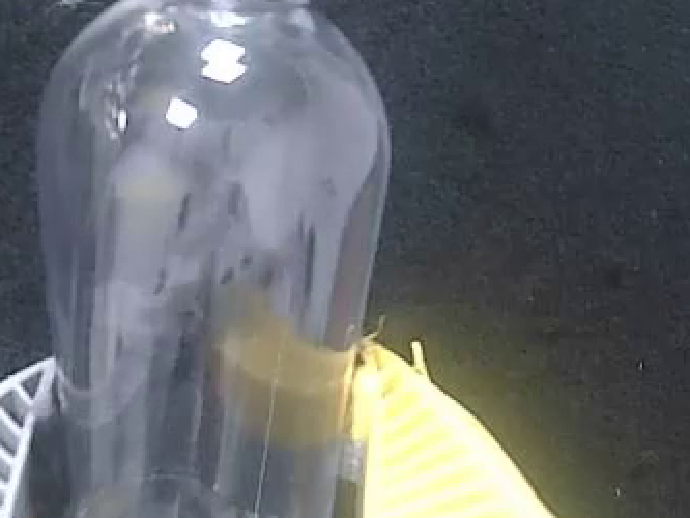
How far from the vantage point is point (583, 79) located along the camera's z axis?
301mm

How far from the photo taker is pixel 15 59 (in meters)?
0.234

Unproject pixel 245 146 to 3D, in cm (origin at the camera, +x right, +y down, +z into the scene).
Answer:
(-1.1, -1.3, 10.4)

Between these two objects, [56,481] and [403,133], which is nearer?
[56,481]

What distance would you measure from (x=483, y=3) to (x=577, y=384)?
0.131 metres

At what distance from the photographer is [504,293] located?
0.247 m

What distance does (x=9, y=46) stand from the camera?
23.6cm

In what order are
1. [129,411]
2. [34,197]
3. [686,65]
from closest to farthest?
1. [129,411]
2. [34,197]
3. [686,65]

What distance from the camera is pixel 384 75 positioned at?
27.5 centimetres

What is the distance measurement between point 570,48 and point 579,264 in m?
0.083

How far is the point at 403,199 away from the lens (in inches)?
9.94

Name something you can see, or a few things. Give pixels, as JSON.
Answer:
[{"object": "clear bottle", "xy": [210, 228]}]

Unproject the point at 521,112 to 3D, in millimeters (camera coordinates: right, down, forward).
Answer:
(51, -43, 284)

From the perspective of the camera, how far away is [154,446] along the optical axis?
0.112 metres

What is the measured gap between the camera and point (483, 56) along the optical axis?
29.2 centimetres

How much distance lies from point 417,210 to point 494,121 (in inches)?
1.78

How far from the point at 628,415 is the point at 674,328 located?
0.108ft

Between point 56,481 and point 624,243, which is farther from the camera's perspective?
point 624,243
